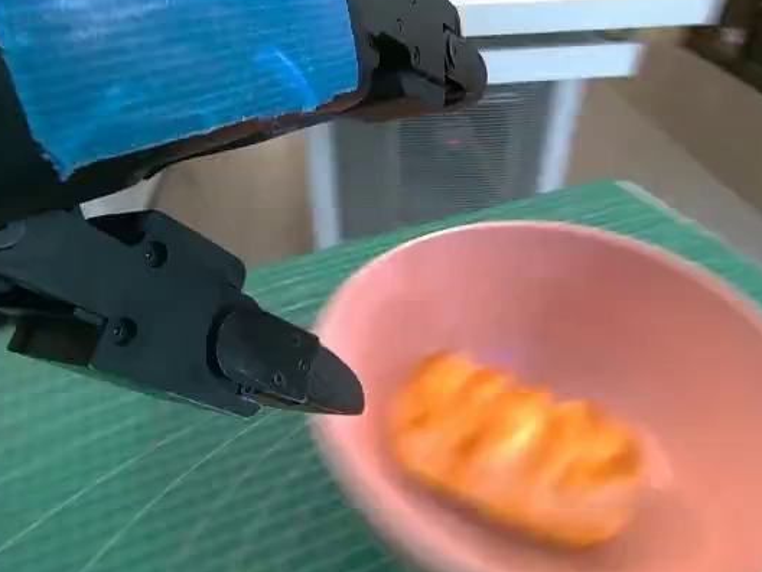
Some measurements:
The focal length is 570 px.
Estimate the actual length of the roll. I need it in m. Return JSON.
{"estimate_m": 0.105}

In three-dimensional space, how far apart are the bowl near x=720, y=386 and the roll near x=518, y=447 in m? Return JSON.
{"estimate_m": 0.094}

